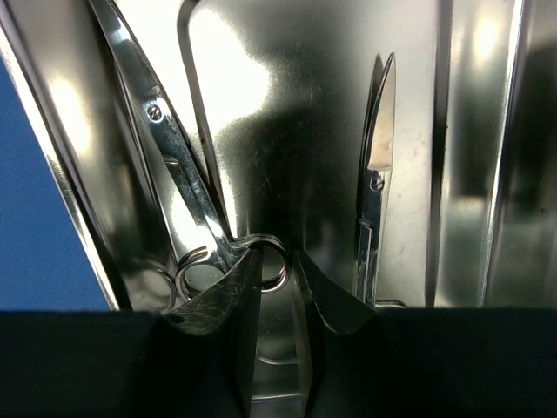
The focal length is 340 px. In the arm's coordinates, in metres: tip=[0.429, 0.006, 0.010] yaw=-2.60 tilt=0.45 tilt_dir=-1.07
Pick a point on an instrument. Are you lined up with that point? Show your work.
Instrument: pixel (218, 252)
Spot straight below the gripper: (269, 250)
Gap right in the image ≈ -0.021 m
Gap up in the image ≈ 0.001 m
Image right, in the arm's axes = (cos(yaw), sin(yaw)) = (cos(-2.60), sin(-2.60)) = (-0.857, -0.516)
Image up, in the arm's axes = (-sin(yaw), cos(yaw)) = (0.516, -0.857)
Move = gap right * image right + gap up * image up = -0.021 * (-0.857, -0.516) + 0.001 * (0.516, -0.857) = (0.019, 0.010) m
Goal = tip + move = (0.429, 0.006) + (0.019, 0.010) = (0.448, 0.016) m
Distance to move = sqrt(0.019^2 + 0.010^2) = 0.021 m
Lined up (within 0.02 m)? 0.021 >= 0.02, so no
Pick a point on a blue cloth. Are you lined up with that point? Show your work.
Blue cloth: pixel (45, 269)
Spot straight below the gripper: (269, 250)
Gap right in the image ≈ -0.099 m
Gap up in the image ≈ -0.009 m
Image right, in the arm's axes = (cos(yaw), sin(yaw)) = (cos(-2.60), sin(-2.60)) = (-0.857, -0.516)
Image up, in the arm's axes = (-sin(yaw), cos(yaw)) = (0.516, -0.857)
Move = gap right * image right + gap up * image up = -0.099 * (-0.857, -0.516) + (-0.009) * (0.516, -0.857) = (0.080, 0.059) m
Goal = tip + move = (0.429, 0.006) + (0.080, 0.059) = (0.509, 0.065) m
Distance to move = sqrt(0.080^2 + 0.059^2) = 0.099 m
Lined up (within 0.02 m)? 0.099 >= 0.02, so no
